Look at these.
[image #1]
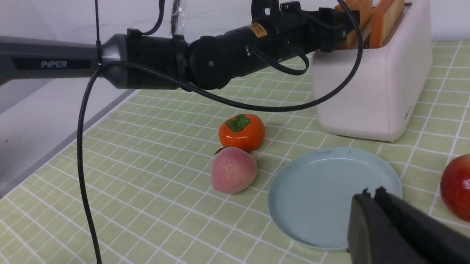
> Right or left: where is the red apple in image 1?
right
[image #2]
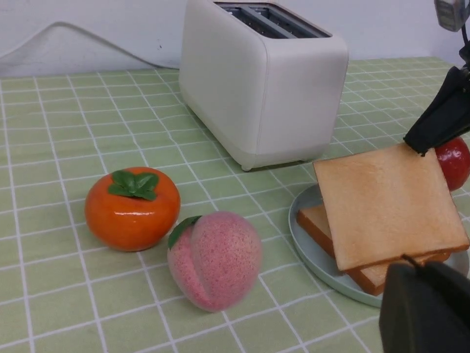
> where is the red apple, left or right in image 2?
right
